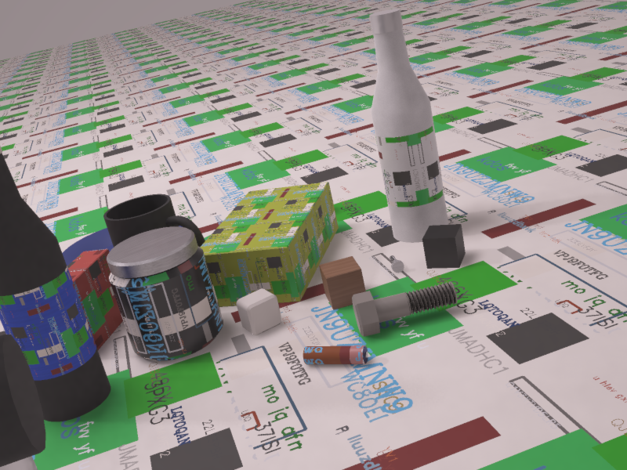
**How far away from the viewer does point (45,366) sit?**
22.7 inches.

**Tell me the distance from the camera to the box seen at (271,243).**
27.5 inches.

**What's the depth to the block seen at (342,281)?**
26.2 inches.

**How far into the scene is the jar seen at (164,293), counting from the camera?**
24.5 inches.

